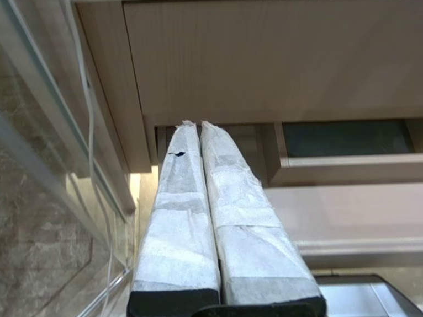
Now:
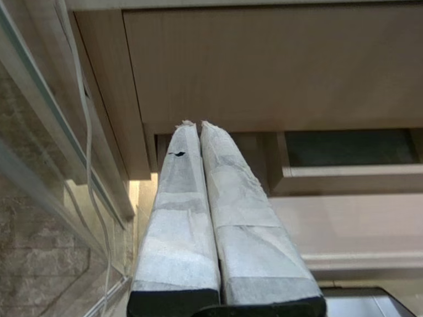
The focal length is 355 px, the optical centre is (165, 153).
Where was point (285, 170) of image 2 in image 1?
[282, 160]
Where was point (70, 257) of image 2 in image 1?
[72, 250]
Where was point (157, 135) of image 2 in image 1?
[157, 128]
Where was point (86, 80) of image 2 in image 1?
[88, 70]
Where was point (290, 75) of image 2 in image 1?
[286, 65]
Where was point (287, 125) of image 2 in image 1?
[284, 116]
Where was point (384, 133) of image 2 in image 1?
[380, 124]
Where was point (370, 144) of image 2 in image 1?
[367, 135]
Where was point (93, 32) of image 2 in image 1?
[94, 24]
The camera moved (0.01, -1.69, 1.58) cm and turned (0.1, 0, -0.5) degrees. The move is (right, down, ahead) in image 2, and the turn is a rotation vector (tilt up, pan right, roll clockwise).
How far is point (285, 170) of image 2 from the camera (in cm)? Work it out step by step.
Same point in image 1: (282, 160)
Lens distortion: small
With the camera's turn undone = (282, 160) rotated by (-0.1, 0, 0.5) degrees = (282, 162)
Disparity in y = 162 - 170 = -8 px, too small to triangulate
Depth ≈ 74.5 cm
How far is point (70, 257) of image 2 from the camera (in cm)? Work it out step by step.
Same point in image 1: (72, 250)
Lens distortion: small
With the camera's turn undone = (72, 250) rotated by (-0.1, 0, 0.5) degrees = (71, 250)
Disparity in y = 250 - 257 = -7 px, too small to triangulate
Depth ≈ 98.9 cm
